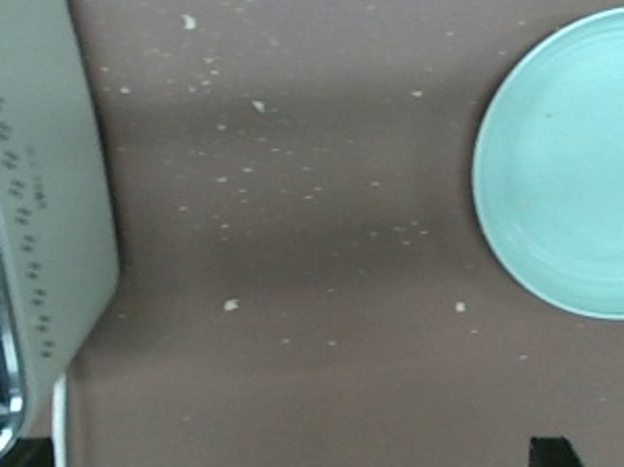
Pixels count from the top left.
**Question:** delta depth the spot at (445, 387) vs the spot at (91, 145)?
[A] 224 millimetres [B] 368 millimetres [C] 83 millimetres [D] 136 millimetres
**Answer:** [C]

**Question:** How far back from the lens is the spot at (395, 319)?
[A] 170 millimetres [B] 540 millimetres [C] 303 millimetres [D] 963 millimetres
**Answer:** [B]

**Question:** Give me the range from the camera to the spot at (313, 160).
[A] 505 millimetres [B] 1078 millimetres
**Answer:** [A]

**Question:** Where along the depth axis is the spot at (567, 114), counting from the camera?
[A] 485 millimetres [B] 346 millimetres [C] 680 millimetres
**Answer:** [A]

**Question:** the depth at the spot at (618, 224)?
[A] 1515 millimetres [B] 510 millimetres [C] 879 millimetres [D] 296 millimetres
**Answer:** [B]

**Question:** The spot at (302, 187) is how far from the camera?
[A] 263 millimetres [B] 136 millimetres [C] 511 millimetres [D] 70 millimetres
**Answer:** [C]

